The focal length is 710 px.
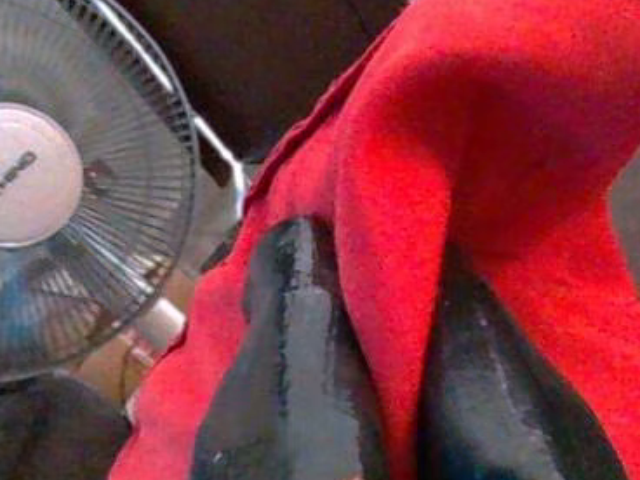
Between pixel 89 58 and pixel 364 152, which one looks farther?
pixel 89 58

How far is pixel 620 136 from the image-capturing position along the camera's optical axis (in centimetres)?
8.7

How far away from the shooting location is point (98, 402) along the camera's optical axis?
36.19 inches

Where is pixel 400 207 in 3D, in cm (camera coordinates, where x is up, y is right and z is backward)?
(0.3, 0.8, -6.9)

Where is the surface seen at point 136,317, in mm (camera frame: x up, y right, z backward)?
(-67, -159, -597)

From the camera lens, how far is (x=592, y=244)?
10.8 cm

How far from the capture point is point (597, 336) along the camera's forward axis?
0.099 metres

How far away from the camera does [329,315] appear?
2.57 inches

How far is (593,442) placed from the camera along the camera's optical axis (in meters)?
0.057

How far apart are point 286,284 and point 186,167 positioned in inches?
21.54

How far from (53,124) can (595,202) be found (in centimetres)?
49.7

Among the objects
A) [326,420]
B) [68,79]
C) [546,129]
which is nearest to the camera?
[326,420]

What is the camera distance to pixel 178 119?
1.959 feet

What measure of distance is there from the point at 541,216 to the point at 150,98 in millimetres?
527

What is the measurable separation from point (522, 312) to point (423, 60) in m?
0.045

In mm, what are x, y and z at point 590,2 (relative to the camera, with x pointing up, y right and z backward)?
(26, 29, -77)

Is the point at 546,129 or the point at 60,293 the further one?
the point at 60,293

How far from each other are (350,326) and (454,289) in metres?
0.012

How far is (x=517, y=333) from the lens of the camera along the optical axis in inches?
2.57

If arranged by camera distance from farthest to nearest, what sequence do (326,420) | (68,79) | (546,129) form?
(68,79), (546,129), (326,420)

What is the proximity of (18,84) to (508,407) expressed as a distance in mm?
547

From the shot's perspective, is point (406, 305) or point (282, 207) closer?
point (406, 305)

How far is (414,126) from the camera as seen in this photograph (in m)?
0.072
